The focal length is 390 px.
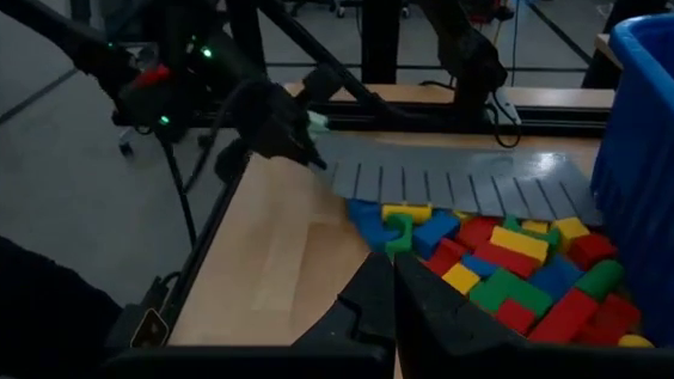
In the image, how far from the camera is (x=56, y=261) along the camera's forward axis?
1.416 meters

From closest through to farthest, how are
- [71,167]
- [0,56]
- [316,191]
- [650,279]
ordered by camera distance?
[650,279]
[316,191]
[71,167]
[0,56]

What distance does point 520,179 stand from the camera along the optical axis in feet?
1.736

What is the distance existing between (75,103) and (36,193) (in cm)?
85.0

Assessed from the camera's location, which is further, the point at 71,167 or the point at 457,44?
the point at 71,167

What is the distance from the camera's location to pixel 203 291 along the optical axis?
42.8 cm

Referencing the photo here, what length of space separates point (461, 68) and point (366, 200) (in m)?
0.262

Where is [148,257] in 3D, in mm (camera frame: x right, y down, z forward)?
(-685, 249, 1419)

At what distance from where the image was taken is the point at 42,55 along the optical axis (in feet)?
9.559

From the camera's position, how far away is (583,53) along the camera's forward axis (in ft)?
9.037

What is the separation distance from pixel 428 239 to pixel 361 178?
0.455 feet

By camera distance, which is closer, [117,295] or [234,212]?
[234,212]

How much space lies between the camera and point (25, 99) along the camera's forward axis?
7.778ft

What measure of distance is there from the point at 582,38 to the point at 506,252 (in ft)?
11.034

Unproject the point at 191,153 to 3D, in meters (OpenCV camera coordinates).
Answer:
(-0.714, -0.176, 1.934)

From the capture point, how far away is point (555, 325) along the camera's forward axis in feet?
1.145

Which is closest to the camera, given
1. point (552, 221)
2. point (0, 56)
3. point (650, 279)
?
point (650, 279)

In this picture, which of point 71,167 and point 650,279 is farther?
point 71,167

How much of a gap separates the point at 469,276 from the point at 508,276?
4.0 centimetres

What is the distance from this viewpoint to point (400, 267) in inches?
3.53

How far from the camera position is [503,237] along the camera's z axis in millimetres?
442

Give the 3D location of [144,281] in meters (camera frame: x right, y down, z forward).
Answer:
(-0.663, 0.317, 1.336)

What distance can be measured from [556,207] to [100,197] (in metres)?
1.754
